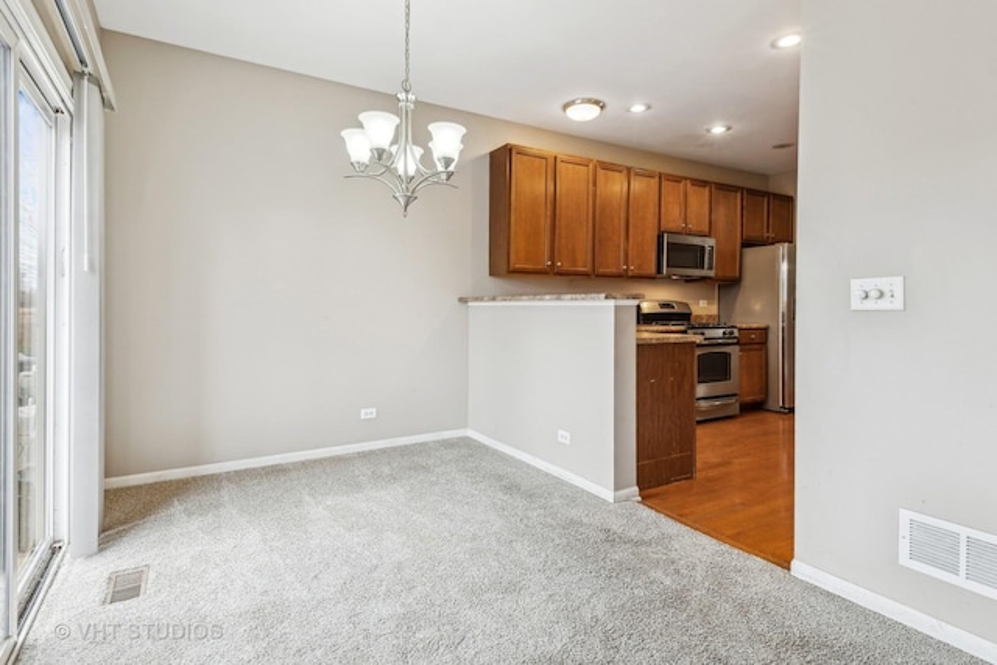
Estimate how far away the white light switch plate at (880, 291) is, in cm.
182.8
